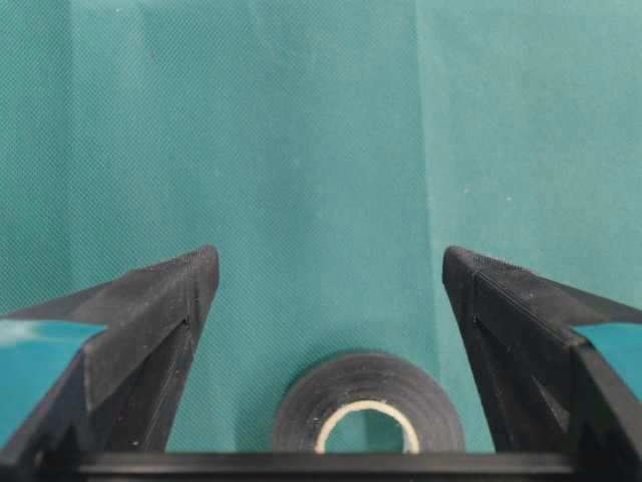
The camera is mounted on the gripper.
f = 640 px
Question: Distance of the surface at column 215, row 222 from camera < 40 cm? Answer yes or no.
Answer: Yes

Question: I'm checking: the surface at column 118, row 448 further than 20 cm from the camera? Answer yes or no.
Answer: No

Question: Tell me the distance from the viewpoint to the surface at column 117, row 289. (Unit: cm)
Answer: 12.2 cm

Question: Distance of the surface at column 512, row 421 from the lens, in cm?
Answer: 12.6 cm

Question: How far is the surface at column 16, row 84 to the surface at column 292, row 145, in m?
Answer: 0.111 m

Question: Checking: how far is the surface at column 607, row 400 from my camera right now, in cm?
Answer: 8.8 cm

